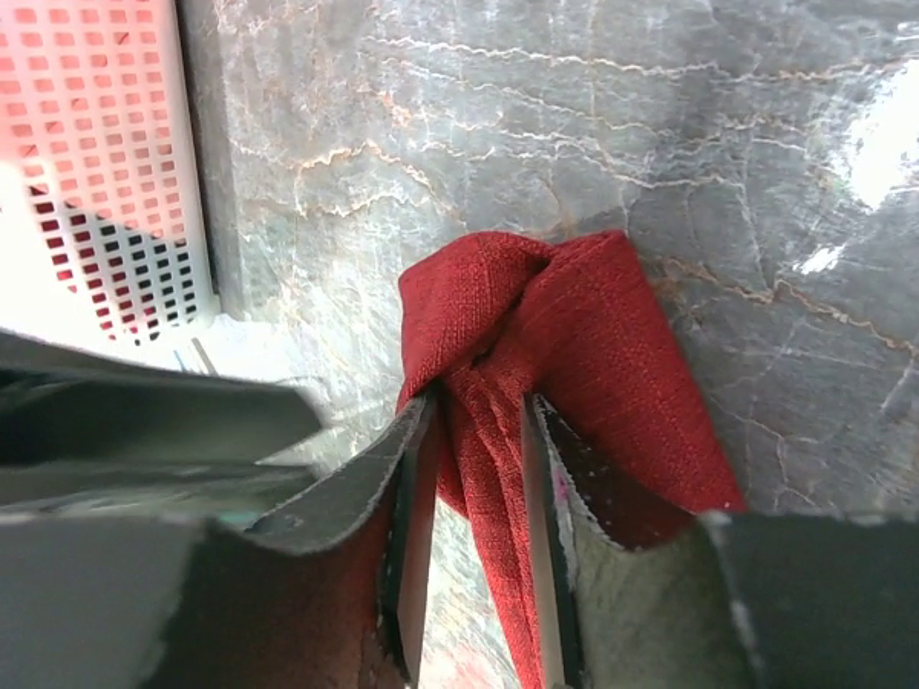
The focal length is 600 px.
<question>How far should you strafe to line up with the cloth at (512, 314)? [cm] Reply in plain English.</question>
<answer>Relative to the jaws, the side-to-side position of the cloth at (512, 314) is 0.7cm to the right.</answer>
